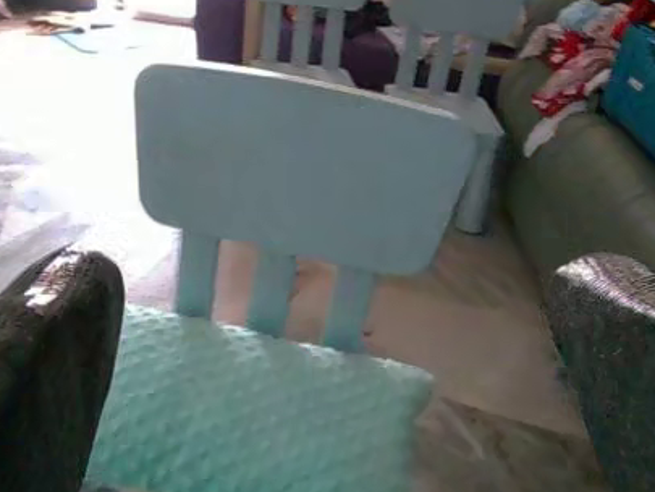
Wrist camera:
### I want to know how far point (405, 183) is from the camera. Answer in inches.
26.1 in.

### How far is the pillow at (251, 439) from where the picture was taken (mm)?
612 mm.

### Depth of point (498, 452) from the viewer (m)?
1.132 m.

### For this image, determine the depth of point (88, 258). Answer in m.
0.094 m.

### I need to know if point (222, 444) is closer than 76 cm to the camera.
Yep.

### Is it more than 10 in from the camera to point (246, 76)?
Yep.

